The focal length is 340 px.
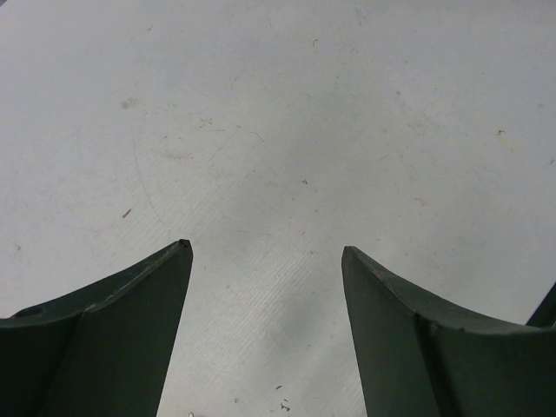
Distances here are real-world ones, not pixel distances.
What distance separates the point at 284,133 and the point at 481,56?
21.4 cm

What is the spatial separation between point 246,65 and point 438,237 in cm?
26.6

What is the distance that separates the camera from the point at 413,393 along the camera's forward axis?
73mm

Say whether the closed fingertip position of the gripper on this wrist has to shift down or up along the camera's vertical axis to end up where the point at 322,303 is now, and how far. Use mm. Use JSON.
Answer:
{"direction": "down", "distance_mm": 64}

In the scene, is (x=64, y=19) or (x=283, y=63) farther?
(x=64, y=19)

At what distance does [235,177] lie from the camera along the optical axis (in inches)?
13.55

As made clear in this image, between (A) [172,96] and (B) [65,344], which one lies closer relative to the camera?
(B) [65,344]

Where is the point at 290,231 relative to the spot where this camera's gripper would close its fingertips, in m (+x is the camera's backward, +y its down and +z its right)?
(-0.174, 0.001, 0.019)

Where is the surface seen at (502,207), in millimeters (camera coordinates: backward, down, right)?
(-302, -5, 202)

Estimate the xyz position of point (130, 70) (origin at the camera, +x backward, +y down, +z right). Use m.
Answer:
(-0.396, -0.166, -0.170)

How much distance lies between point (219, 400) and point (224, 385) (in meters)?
0.013

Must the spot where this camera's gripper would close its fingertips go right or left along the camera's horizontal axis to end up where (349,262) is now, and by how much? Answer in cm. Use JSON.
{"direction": "right", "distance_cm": 3.4}

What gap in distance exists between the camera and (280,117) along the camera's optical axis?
1.162 ft

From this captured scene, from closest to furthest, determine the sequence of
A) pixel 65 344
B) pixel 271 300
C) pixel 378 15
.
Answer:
pixel 65 344 < pixel 271 300 < pixel 378 15

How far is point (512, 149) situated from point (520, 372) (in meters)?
0.337

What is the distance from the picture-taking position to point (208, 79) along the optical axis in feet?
1.241

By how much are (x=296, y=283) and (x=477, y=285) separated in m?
0.155

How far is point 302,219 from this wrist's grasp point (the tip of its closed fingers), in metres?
0.178

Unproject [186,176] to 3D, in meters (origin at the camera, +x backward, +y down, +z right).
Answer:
(-0.352, -0.037, -0.093)

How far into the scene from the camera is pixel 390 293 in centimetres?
9.1

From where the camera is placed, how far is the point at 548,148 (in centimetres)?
30.9

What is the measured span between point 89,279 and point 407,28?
0.420 meters

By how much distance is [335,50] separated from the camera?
1.197ft

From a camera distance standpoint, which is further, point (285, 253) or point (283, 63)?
point (283, 63)

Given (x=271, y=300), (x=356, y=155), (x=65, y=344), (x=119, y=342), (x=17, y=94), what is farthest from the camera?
(x=17, y=94)

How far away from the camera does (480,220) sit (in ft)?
0.991

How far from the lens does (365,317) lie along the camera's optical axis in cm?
10.9
